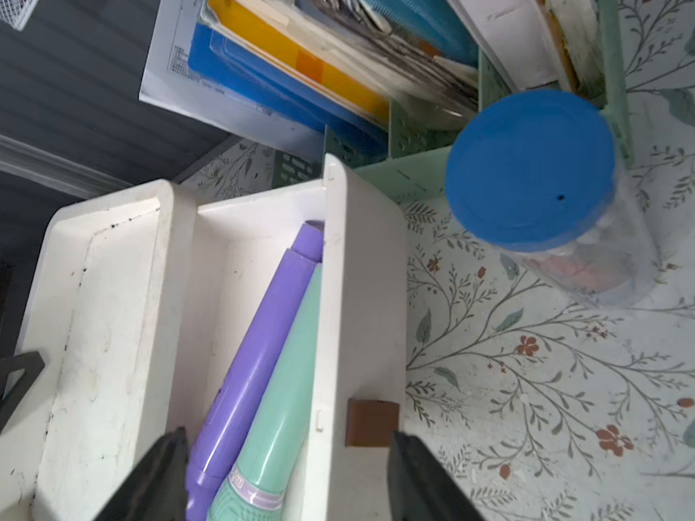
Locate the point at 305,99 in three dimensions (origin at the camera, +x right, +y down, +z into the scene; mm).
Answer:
(-45, -155, 405)

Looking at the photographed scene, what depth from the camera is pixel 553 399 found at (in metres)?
0.350

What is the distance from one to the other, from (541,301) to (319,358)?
236mm

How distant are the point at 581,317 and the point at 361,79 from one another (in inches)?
10.36

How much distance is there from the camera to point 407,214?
461 millimetres

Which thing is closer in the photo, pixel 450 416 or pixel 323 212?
pixel 323 212

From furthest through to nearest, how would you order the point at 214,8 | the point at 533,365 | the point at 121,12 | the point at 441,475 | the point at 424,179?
1. the point at 121,12
2. the point at 424,179
3. the point at 533,365
4. the point at 214,8
5. the point at 441,475

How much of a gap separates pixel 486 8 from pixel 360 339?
0.249 m

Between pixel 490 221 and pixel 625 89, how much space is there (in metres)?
0.254

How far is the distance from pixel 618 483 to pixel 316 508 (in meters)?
0.237

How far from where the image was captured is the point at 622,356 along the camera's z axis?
0.331 meters

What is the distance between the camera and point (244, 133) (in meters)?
0.434

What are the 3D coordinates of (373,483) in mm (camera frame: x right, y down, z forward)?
(11, 106, 222)

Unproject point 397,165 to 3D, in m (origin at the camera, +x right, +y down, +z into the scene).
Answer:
(0.043, -0.083, 0.378)

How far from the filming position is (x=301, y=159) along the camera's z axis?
1.691 ft

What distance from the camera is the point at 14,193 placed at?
2.307ft

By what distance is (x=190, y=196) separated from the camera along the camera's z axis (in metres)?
0.299

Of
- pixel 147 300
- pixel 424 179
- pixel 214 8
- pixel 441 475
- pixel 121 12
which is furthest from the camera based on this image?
pixel 121 12

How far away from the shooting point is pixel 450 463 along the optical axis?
1.265 feet

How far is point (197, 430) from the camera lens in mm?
297

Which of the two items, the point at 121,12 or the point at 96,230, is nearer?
the point at 96,230

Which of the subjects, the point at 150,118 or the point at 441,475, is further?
the point at 150,118

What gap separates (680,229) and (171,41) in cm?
45.6
